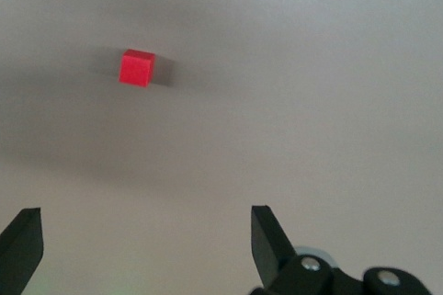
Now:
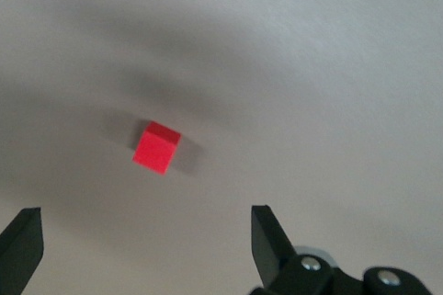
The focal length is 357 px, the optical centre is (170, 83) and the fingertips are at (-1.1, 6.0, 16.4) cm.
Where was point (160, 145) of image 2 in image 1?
[138, 63]
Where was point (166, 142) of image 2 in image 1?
[143, 60]
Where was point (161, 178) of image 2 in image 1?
[144, 91]
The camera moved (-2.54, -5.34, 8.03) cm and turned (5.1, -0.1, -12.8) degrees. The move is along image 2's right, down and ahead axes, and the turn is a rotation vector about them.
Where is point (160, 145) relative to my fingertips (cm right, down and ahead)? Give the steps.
Same point in image 1: (138, 63)
Lens distortion: small
Corrected for the turn = (138, 63) rotated by (-5.1, 0.1, 12.8) degrees = (140, 88)
Parallax in y = 88 − 145 = -57 px
Pixels from centre = 88 − 83 = 5 px
Depth = (focal length × move down − pixels from centre × move ahead) ÷ parallax = (357 × (-5.34) − 5 × 8.03) ÷ (-57) = (-1906.38 − 40.15) ÷ (-57) = -1946.53 ÷ (-57) = 34.1 cm
Right of the camera = (x − centre x) × depth ÷ focal length = (160 − 170) × 34.1 ÷ 357 = -1.0 cm
Down from the camera = (y − centre y) × depth ÷ focal length = (145 − 83) × 34.1 ÷ 357 = 5.9 cm
From the fingertips = (right, down, depth) − fingertips = (-1.0, 5.9, 34.1) − (-1.1, 6.0, 16.4) = (0.1, -0.1, 17.7) cm
Would the fingertips close on that exact spot? no
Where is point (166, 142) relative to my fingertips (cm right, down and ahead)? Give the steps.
Same point in image 1: (143, 60)
Lens distortion: small
Corrected for the turn = (143, 60) rotated by (-5.1, 0.1, 12.8) degrees = (146, 86)
Parallax in y = 86 − 142 = -56 px
Pixels from centre = 86 − 83 = 3 px
Depth = (focal length × move down − pixels from centre × move ahead) ÷ parallax = (357 × (-5.34) − 3 × 8.03) ÷ (-56) = (-1906.38 − 24.09) ÷ (-56) = -1930.47 ÷ (-56) = 34.5 cm
Right of the camera = (x − centre x) × depth ÷ focal length = (166 − 170) × 34.5 ÷ 357 = -0.4 cm
Down from the camera = (y − centre y) × depth ÷ focal length = (142 − 83) × 34.5 ÷ 357 = 5.7 cm
From the fingertips = (right, down, depth) − fingertips = (-0.4, 5.7, 34.5) − (-1.1, 6.0, 16.4) = (0.7, -0.3, 18.1) cm
Would the fingertips close on that exact spot? no
